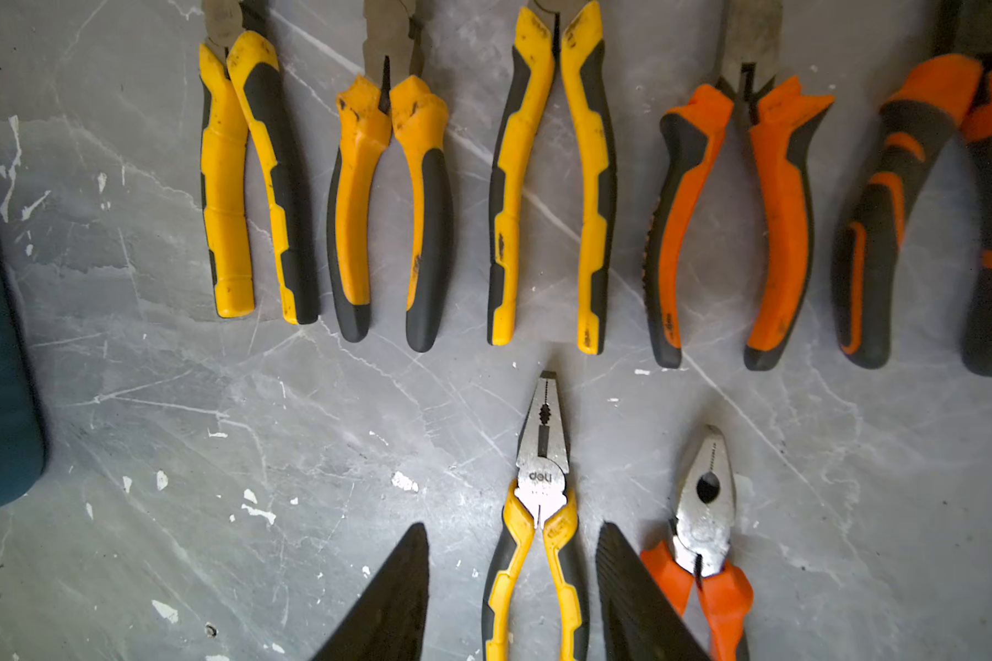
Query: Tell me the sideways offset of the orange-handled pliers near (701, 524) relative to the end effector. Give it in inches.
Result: 3.1 in right.
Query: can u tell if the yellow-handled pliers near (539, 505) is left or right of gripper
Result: Right.
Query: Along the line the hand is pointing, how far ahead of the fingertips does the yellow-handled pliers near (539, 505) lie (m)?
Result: 0.056 m.
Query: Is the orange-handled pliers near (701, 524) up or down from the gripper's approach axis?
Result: Down.
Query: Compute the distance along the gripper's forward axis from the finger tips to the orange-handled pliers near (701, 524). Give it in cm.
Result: 4.1 cm.
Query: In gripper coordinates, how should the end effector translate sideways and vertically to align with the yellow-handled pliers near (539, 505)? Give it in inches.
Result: 0.6 in right, 2.1 in down.
